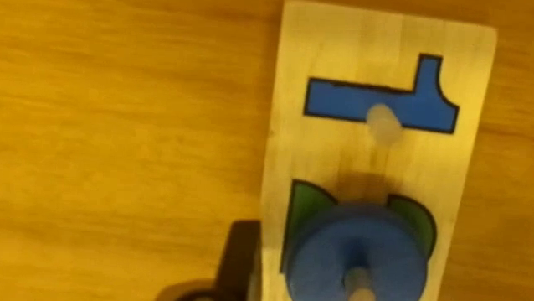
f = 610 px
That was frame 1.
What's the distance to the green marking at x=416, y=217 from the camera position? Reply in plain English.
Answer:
That's 17.0 centimeters.
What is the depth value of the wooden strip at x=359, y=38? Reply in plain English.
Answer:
Depth: 15.7 centimeters.
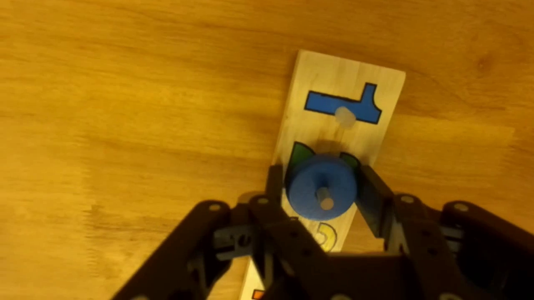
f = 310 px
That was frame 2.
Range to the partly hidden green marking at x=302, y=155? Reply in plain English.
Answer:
It's 16.4 centimeters away.
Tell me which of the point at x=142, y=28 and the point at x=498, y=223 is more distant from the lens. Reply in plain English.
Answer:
The point at x=142, y=28 is further away.
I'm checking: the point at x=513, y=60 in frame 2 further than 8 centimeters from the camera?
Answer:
Yes
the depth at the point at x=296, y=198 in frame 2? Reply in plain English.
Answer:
Around 15.9 centimeters.
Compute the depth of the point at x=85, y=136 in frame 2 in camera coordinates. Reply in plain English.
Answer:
The depth is 16.3 centimeters.
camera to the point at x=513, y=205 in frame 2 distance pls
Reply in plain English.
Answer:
Approximately 19.2 centimeters.
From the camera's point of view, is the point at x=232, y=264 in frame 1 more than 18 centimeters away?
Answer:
No
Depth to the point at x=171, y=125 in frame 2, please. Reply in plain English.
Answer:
It's 16.3 centimeters away.
